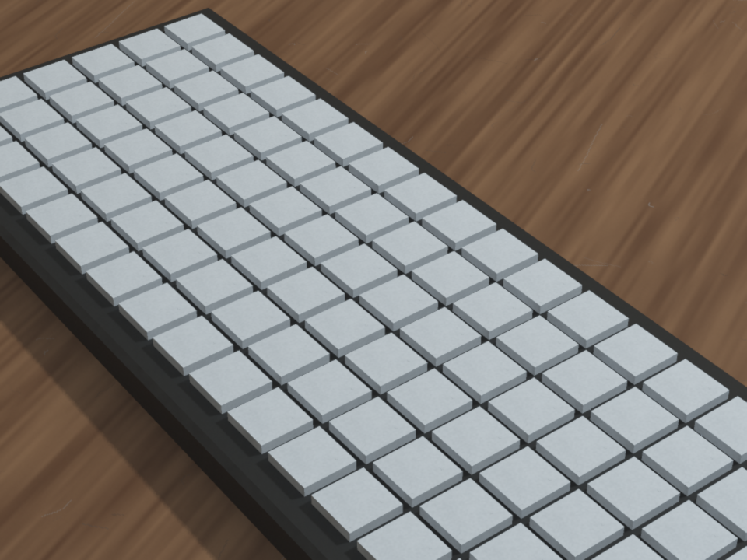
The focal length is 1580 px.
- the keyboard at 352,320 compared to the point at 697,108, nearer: keyboard at 352,320
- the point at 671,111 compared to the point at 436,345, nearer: point at 436,345
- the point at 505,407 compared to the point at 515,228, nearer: point at 505,407
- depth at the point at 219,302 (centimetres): 45.0
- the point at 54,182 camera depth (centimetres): 49.7
